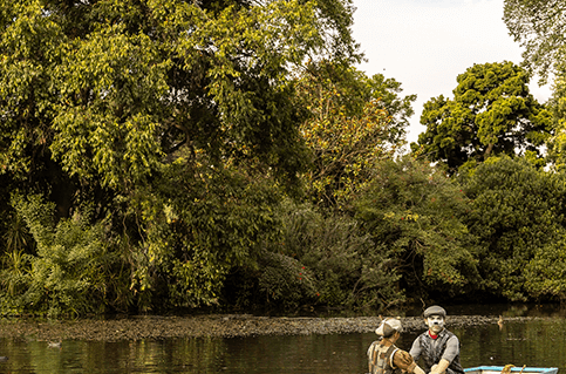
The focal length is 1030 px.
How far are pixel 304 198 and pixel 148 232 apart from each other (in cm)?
643

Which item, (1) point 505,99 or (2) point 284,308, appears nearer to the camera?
(2) point 284,308

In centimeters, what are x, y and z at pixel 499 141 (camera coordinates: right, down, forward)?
(1159, -248, 5598)

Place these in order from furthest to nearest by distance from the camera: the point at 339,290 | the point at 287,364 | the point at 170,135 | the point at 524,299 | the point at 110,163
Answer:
the point at 524,299 > the point at 339,290 > the point at 170,135 > the point at 110,163 > the point at 287,364

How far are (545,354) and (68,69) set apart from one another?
1277cm

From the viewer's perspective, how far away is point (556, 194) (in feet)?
139

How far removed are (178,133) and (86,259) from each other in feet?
15.4

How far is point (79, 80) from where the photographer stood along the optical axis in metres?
24.8

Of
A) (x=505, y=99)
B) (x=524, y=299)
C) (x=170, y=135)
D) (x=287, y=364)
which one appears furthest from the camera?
(x=505, y=99)

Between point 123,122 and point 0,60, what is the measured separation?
3.42 m

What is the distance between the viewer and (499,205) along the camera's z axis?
137 ft

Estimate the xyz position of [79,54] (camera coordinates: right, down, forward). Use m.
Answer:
(-5.02, -3.25, 25.05)

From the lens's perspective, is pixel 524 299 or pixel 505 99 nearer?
pixel 524 299

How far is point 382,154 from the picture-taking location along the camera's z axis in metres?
39.8

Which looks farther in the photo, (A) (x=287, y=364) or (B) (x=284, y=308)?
(B) (x=284, y=308)

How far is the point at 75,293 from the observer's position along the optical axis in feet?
89.1

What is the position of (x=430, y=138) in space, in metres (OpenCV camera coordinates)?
(8.14, -2.68, 57.54)

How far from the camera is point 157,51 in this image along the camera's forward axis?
1025 inches

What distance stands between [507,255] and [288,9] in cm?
2028

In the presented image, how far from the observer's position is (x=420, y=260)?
39.0 m

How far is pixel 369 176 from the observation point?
39094 mm

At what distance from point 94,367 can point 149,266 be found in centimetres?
1095

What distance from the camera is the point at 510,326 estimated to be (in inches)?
1129
